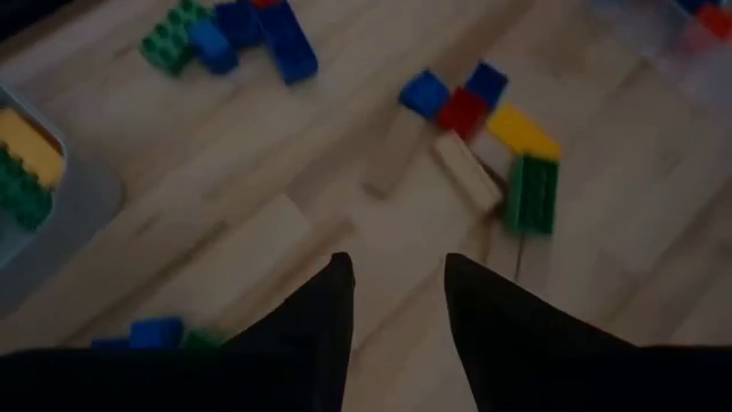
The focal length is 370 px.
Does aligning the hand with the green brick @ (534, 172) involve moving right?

Yes

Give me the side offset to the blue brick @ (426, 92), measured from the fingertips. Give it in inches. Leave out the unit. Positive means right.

1.5

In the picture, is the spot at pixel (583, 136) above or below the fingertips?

Above

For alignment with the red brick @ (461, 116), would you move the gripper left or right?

right

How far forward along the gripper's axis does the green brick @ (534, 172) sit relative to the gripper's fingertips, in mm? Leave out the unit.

194

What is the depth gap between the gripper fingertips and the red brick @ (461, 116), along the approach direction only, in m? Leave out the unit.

0.228

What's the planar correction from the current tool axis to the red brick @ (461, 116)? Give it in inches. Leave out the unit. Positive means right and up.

[2.7, 0.9]

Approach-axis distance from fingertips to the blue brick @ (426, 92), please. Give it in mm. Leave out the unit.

238

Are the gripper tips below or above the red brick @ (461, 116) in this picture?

Below

